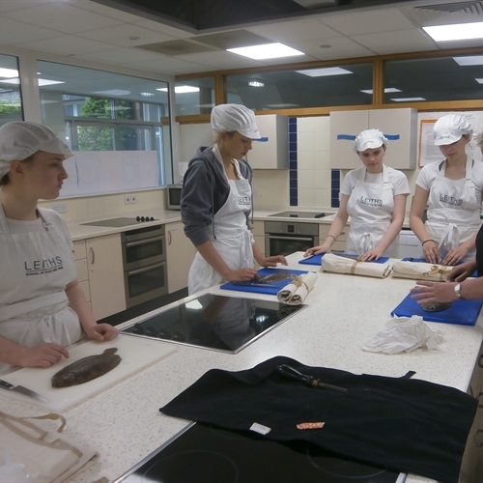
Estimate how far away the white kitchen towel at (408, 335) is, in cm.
134.5
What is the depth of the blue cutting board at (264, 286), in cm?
196.0
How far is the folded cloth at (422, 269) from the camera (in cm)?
207.6
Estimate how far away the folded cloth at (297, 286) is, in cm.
177.6
